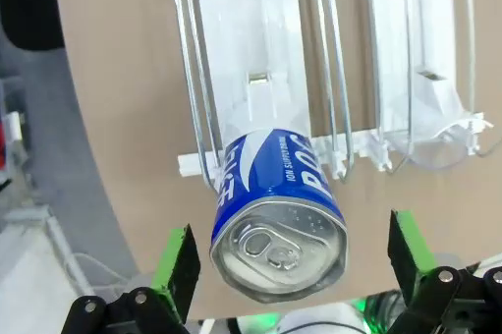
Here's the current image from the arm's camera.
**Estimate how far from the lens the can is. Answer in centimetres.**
About 12.3 cm

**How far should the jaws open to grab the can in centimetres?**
About 4.6 cm

